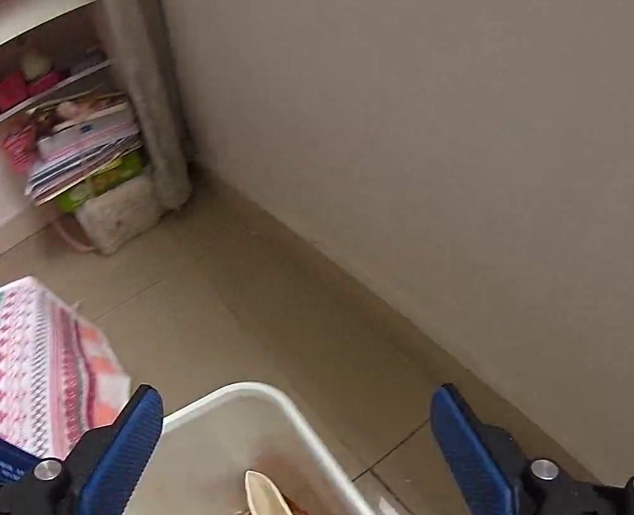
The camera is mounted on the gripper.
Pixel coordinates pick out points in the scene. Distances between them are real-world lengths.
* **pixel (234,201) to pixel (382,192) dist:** 52.2 cm
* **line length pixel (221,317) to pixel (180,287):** 14.6 cm
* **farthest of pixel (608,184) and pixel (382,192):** Pixel (382,192)
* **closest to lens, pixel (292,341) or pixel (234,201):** Pixel (292,341)
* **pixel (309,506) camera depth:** 32.3 cm
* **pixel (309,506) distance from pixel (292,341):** 34.2 cm
